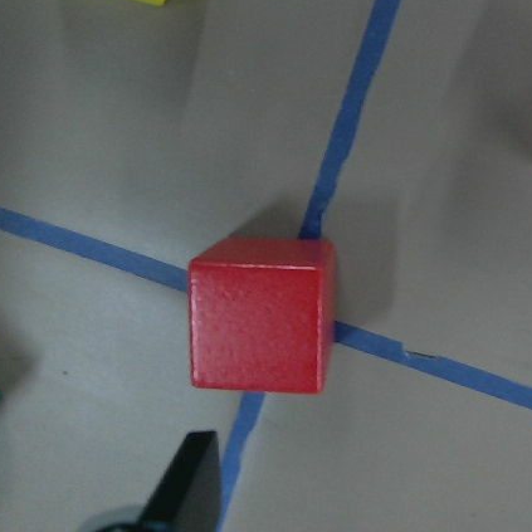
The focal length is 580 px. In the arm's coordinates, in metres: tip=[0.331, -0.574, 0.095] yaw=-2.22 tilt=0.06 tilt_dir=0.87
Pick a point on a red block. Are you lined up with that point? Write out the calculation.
Red block: at (259, 292)
Where the gripper would land: (391, 337)
Error right in the image ≈ -0.046 m
Error up in the image ≈ 0.031 m
Image right, in the arm's axes = (cos(yaw), sin(yaw)) = (cos(-2.22), sin(-2.22)) = (-0.605, -0.797)
Image up, in the arm's axes = (-sin(yaw), cos(yaw)) = (0.797, -0.605)
Move = error right · image right + error up · image up = -0.046 · (-0.605, -0.797) + 0.031 · (0.797, -0.605) = (0.053, 0.018) m
Target = tip + move = (0.331, -0.574) + (0.053, 0.018) = (0.384, -0.556) m
Distance to move = √(0.053² + 0.018²) = 0.056 m
Lined up (within 0.02 m)? 0.056 ≥ 0.02, so no
